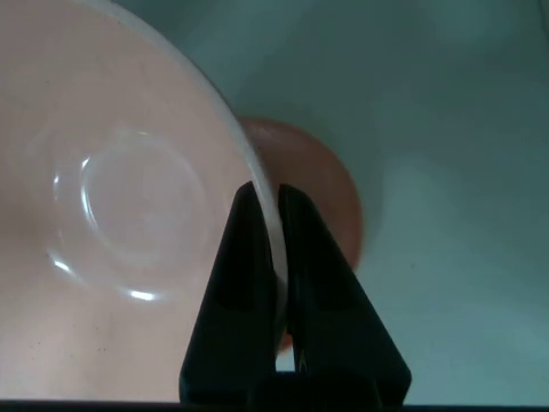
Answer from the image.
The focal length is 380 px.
**Question:** Which is at less depth: the point at (54, 98) or the point at (444, 330)?
**Answer:** point at (54, 98)

**Question:** Please identify which of the point at (62, 166) and the point at (474, 291) is nearest the camera.
**Answer:** point at (62, 166)

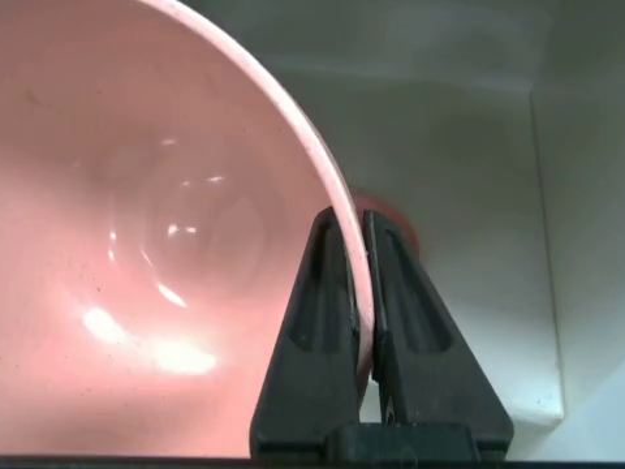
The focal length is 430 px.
**Question:** Please identify which of the point at (589, 369) and the point at (128, 370) is nearest the camera.
**Answer:** point at (128, 370)

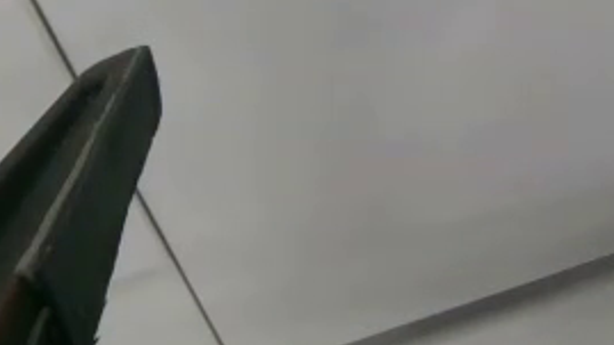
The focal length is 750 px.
**Question:** Please identify which of the point at (320, 222) and the point at (30, 227) is nearest the camera.
**Answer:** point at (30, 227)

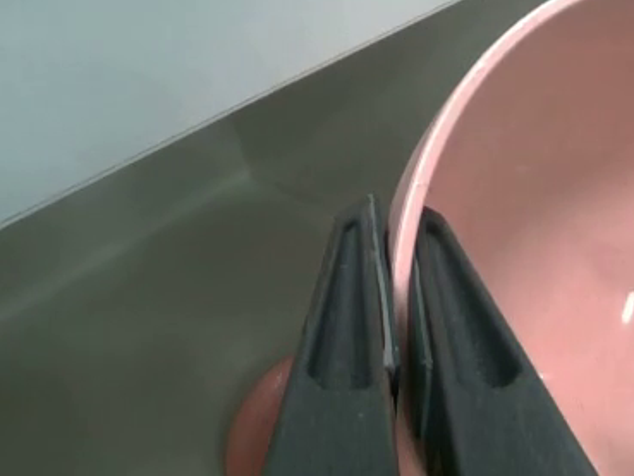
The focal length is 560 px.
**Question:** Please identify which of the point at (437, 385) and the point at (612, 409) is nearest the camera.
**Answer:** point at (437, 385)

